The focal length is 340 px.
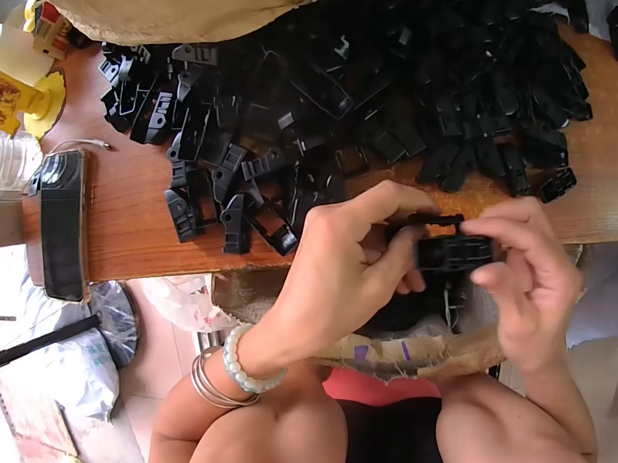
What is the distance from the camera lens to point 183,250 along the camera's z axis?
0.299 m

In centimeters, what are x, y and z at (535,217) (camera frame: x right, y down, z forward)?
(12.9, -1.1, 16.6)

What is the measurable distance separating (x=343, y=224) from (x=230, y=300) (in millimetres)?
196

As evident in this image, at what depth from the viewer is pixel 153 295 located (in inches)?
24.67

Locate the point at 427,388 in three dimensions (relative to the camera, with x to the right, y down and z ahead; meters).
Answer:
(0.190, 0.251, 0.488)

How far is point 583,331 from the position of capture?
2.174 feet

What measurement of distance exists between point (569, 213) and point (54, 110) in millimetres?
564

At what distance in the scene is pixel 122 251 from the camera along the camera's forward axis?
12.12 inches

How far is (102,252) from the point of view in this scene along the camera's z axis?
311 mm

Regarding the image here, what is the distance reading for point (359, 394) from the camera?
466mm

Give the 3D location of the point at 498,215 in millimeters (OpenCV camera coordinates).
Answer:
(107, -11, 174)

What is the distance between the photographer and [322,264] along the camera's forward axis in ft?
0.586

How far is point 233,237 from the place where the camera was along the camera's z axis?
0.270m

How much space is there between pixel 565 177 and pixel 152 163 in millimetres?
376

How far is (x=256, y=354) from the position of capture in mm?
209
